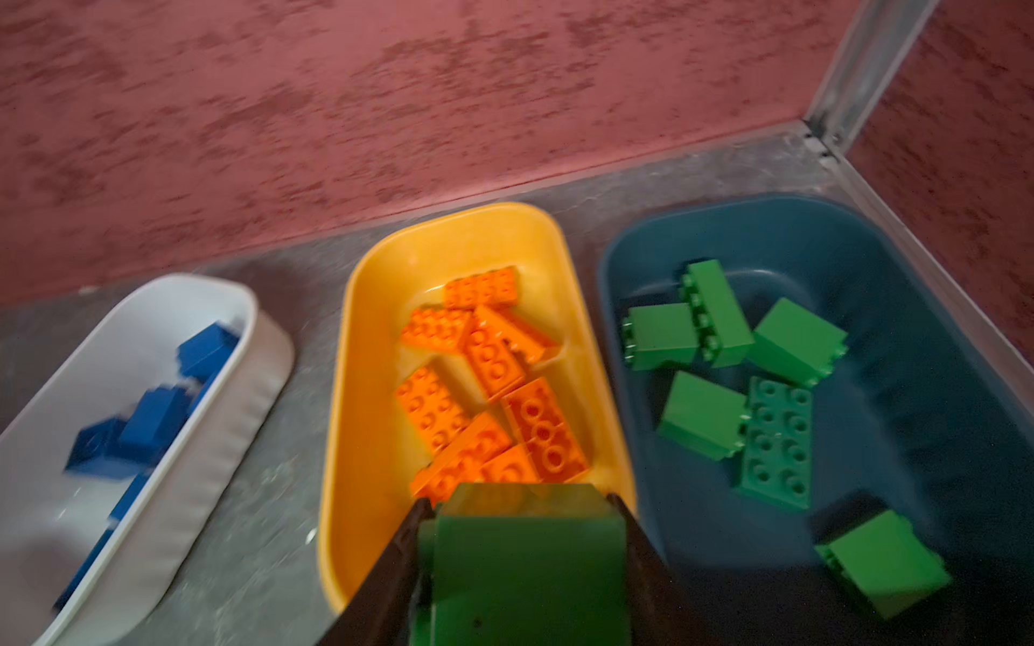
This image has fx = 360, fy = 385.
How far do you reckon the dark teal tub at (924, 432) is from the green brick at (727, 339)? No need to be exact.
10 cm.
How long is the green brick at (727, 339) please? No need to be exact.
7 cm.
Farther one, the blue brick at (202, 353) or the dark teal tub at (924, 432)?
The blue brick.
i need the depth for the green brick at (727, 339)
No need to be exact.
23 cm.
